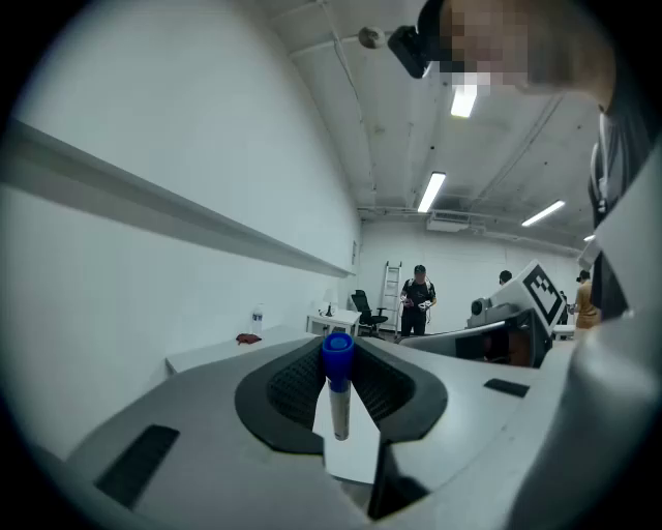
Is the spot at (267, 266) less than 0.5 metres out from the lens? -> no
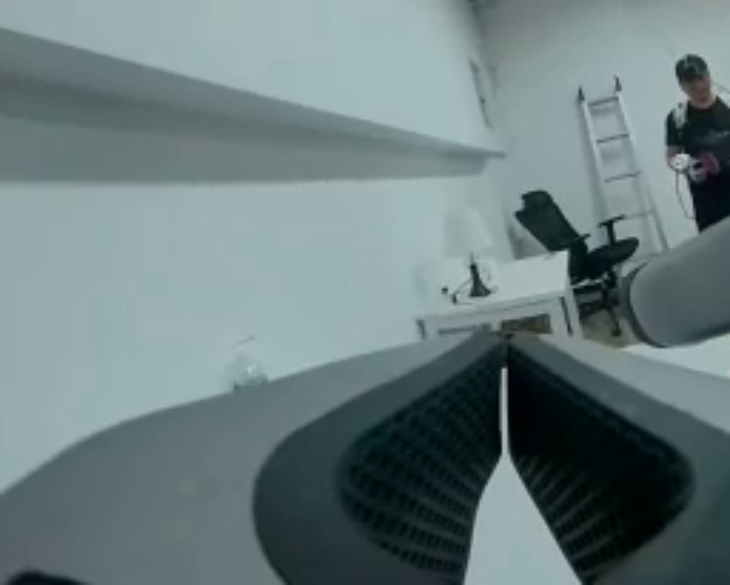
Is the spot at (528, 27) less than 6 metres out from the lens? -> yes
